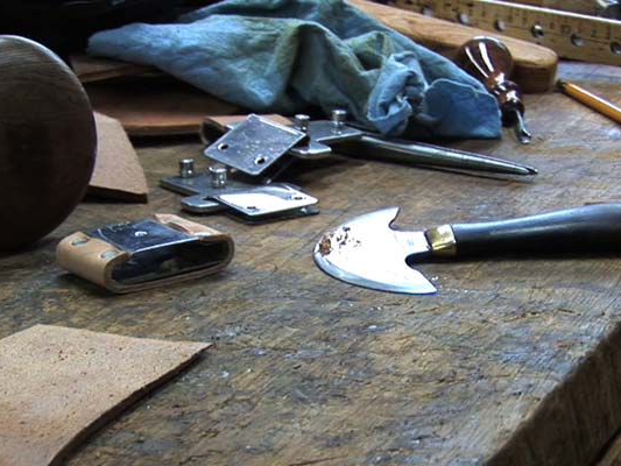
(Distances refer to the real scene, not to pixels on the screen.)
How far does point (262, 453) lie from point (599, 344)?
0.77ft

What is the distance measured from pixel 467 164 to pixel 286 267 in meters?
0.32

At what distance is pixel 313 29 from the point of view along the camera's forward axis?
4.03ft

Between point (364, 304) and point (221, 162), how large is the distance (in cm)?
35

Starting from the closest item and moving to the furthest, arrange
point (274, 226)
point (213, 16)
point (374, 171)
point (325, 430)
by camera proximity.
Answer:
point (325, 430), point (274, 226), point (374, 171), point (213, 16)

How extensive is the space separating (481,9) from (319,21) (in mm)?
337

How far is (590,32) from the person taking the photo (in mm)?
1545

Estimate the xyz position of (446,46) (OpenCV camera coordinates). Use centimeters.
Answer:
(17, -23, 143)

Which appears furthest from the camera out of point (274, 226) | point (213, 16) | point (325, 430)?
point (213, 16)

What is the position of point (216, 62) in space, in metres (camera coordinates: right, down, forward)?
(-0.10, -0.18, 1.21)

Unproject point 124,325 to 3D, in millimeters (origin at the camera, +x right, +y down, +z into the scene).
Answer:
(-112, 56, 687)

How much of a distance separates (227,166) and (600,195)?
32 centimetres

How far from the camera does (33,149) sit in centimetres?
77

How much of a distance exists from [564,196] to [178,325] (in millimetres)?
418

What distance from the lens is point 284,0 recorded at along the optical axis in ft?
4.55

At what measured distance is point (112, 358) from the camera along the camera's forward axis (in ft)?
2.03

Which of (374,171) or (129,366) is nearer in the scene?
(129,366)

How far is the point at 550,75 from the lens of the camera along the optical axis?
4.61 feet

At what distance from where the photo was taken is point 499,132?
1169 millimetres

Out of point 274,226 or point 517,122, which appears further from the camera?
point 517,122

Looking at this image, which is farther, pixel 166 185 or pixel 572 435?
pixel 166 185

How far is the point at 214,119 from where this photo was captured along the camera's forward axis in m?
1.13

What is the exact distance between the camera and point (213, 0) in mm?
1512
